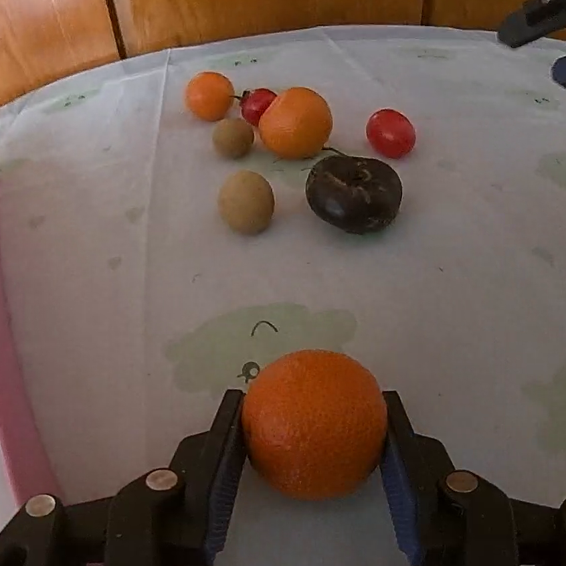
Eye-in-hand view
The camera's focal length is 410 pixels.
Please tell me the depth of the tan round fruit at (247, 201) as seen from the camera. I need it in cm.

16.9 centimetres

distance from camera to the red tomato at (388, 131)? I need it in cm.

21.0 centimetres

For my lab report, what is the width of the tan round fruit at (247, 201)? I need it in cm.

2.4 centimetres

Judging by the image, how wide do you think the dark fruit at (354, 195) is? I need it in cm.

4.1 centimetres

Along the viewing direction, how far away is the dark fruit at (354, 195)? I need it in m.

0.161 metres

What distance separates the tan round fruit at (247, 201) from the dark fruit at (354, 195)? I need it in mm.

45 millimetres

